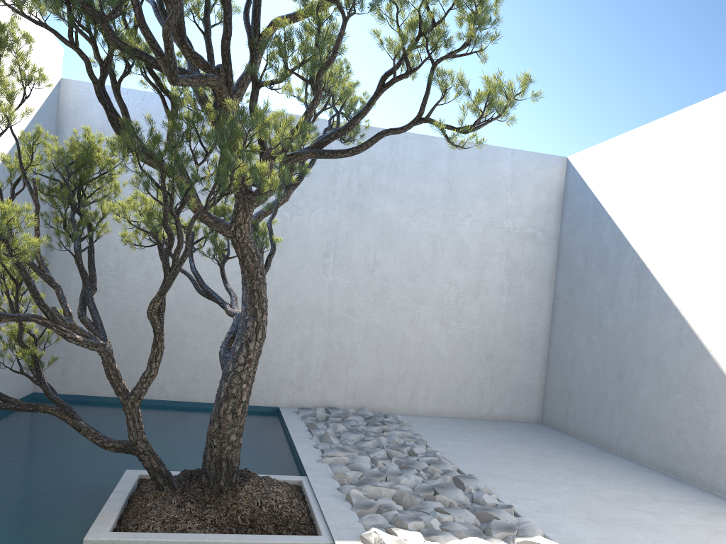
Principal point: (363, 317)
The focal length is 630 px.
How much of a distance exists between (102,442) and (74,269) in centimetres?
308

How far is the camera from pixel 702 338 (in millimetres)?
4376

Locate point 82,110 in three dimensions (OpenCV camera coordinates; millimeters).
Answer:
(-2457, -1812, 5494)

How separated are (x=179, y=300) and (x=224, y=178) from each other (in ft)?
12.4

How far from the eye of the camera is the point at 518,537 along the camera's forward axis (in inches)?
113

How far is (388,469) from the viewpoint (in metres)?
3.84

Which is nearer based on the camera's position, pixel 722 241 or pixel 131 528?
pixel 131 528

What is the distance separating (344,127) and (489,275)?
4.20 metres

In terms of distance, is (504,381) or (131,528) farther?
(504,381)

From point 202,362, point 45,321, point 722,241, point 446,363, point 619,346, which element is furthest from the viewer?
point 446,363

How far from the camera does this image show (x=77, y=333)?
274cm

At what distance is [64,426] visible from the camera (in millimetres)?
4536

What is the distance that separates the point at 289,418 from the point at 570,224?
3.36 metres

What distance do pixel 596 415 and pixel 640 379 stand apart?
0.67 m

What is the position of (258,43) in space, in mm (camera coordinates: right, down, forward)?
(-438, -1149, 2628)

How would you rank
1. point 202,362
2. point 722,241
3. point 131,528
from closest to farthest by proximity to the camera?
point 131,528, point 722,241, point 202,362

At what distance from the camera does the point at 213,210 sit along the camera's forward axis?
361 centimetres

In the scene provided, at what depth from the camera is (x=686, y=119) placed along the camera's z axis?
474 cm

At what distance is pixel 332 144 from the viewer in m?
5.95

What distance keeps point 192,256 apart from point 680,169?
367 cm

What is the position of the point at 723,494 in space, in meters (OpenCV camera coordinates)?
(2.35, 1.15, 4.08)

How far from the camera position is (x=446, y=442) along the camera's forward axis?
5.01 metres

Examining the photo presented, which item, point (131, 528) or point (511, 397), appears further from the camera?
point (511, 397)
